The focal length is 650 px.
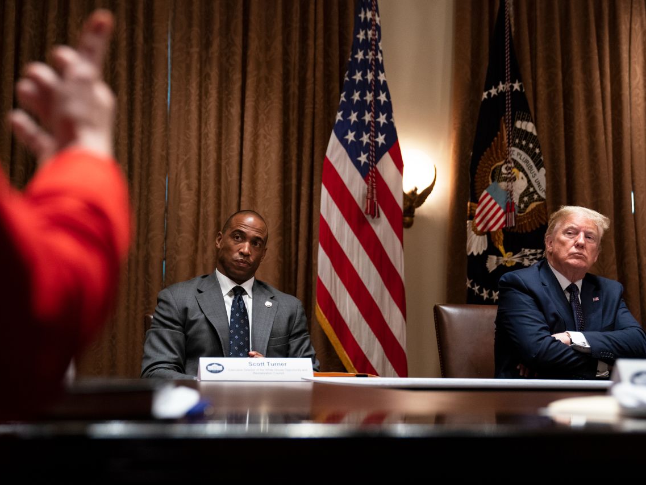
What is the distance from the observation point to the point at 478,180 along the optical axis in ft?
14.5

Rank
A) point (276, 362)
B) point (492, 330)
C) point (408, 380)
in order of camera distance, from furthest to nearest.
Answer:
point (492, 330), point (276, 362), point (408, 380)

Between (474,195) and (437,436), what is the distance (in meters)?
3.92

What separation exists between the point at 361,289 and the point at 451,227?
3.16ft

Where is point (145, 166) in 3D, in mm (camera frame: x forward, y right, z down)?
(4394, -1210, -520)

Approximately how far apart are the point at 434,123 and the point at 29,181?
291cm

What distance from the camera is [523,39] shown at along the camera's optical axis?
4.79 m

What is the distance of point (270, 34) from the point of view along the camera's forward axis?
4603 mm

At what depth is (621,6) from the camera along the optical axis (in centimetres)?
495

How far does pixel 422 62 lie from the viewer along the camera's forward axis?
16.2ft

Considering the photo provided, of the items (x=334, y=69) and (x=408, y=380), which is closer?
(x=408, y=380)

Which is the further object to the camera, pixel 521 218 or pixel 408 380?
pixel 521 218

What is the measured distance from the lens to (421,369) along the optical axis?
4.77 metres

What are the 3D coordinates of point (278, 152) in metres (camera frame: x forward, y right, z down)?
(4.48, -0.31, -0.63)

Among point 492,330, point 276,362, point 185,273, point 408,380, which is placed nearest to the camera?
point 408,380

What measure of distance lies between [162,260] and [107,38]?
12.8 ft

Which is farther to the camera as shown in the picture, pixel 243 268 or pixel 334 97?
pixel 334 97

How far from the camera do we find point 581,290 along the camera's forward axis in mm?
3242

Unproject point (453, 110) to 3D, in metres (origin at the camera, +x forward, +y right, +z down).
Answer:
(4.79, 0.96, -0.98)

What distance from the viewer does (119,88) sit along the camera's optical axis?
432 centimetres

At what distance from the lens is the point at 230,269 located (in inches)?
137

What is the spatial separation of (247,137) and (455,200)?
1559 millimetres

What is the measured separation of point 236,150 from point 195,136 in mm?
296
